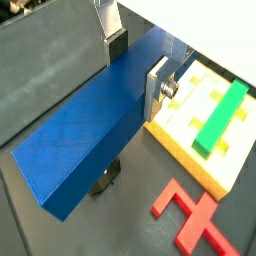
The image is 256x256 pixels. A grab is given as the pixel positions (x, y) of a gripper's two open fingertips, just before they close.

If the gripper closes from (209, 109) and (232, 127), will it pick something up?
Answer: Yes

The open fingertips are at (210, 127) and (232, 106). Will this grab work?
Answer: No

